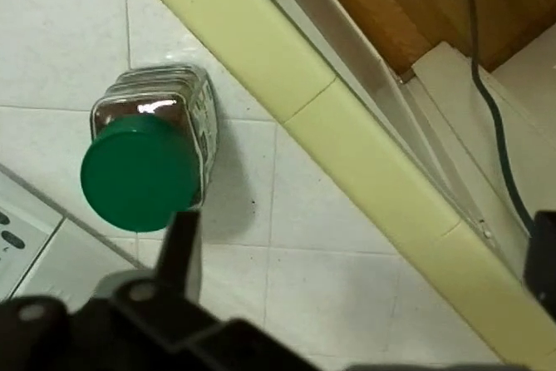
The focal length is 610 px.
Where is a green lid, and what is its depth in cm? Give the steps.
Position in the image: (140, 163)
Opposite edges: (99, 215), (182, 132)
Size in pixels = sqrt((182 - 99)^2 + (215 - 132)^2) = 117 px
True size ≈ 6.9 cm
Distance from the camera = focal length * true size / size in pixels = 610 * 6.9 / 117 = 36.0 cm
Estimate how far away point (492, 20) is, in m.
1.252
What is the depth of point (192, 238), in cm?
14.0
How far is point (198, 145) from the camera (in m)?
0.370
